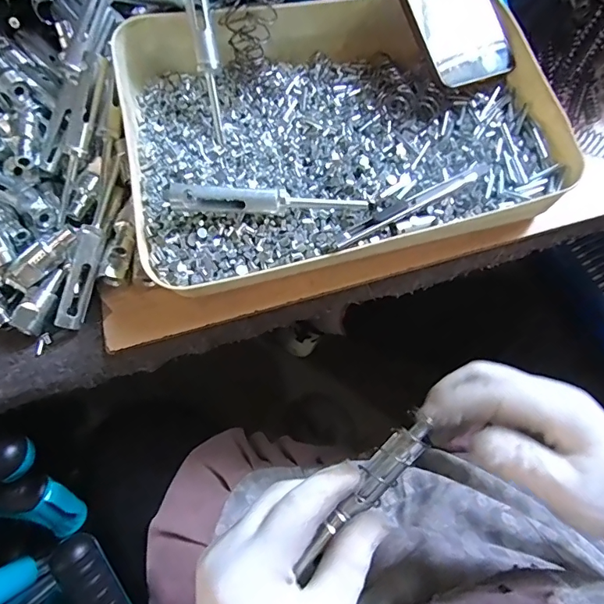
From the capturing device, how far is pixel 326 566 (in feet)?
0.762

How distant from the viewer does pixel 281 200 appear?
0.296 meters

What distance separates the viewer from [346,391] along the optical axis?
0.867 meters

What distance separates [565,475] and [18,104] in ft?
1.504

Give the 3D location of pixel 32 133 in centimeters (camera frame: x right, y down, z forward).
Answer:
(-20.7, -12.9, 34.4)

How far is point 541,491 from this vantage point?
237 mm

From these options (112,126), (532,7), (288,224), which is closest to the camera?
(288,224)

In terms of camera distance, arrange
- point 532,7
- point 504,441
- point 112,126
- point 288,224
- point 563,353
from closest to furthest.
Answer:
1. point 504,441
2. point 288,224
3. point 112,126
4. point 532,7
5. point 563,353

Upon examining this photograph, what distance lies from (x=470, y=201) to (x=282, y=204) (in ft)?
0.459

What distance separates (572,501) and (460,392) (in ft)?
0.249

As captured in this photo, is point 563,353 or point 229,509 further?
point 563,353

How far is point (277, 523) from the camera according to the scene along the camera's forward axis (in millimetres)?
226

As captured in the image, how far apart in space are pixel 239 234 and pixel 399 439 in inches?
6.51

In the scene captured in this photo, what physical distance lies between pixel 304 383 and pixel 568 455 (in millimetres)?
649

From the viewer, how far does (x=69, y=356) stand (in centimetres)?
32.5

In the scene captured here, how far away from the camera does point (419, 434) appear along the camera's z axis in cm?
25.9

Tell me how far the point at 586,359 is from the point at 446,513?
1.137 ft

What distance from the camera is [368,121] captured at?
365 mm

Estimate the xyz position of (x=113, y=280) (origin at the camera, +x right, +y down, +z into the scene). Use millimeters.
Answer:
(-139, -16, 333)

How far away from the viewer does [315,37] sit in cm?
38.5

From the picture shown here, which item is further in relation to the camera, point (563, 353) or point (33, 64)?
point (563, 353)

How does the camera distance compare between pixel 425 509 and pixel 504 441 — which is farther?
pixel 425 509

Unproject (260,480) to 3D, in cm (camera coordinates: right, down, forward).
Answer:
(-4.4, 19.0, 48.3)
